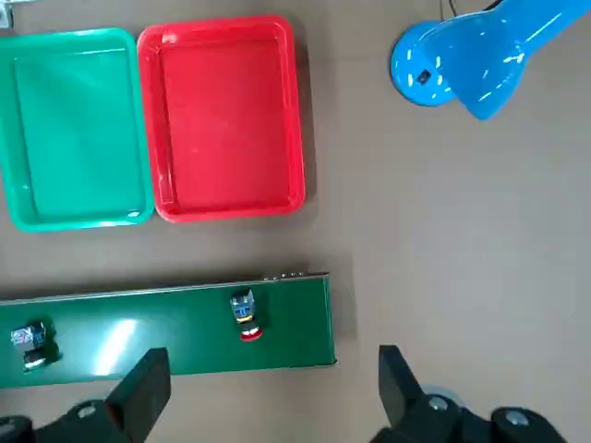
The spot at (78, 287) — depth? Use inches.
It's about 26.4 inches away.
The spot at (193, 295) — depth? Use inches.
It's about 23.7 inches away.
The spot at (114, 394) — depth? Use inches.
It's about 4.3 inches away.
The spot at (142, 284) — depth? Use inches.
It's about 26.3 inches away.
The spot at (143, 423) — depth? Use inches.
It's about 4.6 inches away.
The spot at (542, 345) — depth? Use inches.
It's about 26.2 inches away.
